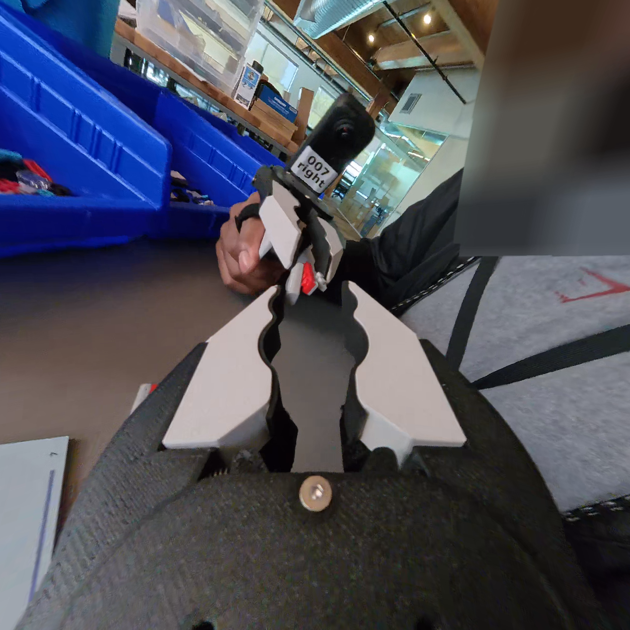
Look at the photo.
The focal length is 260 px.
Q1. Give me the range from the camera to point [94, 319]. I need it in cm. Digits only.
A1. 18.3

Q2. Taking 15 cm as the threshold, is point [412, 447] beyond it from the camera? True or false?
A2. False

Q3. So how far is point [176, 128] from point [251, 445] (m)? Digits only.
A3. 0.557

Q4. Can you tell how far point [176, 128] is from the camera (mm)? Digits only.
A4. 446

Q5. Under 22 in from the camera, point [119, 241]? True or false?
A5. True

